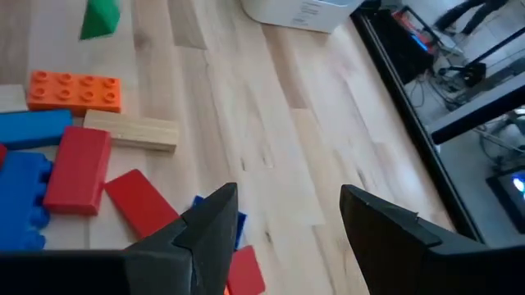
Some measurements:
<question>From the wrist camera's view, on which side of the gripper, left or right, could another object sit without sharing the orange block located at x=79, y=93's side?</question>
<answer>Right.</answer>
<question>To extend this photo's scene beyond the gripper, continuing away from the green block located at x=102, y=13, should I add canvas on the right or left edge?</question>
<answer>Right.</answer>
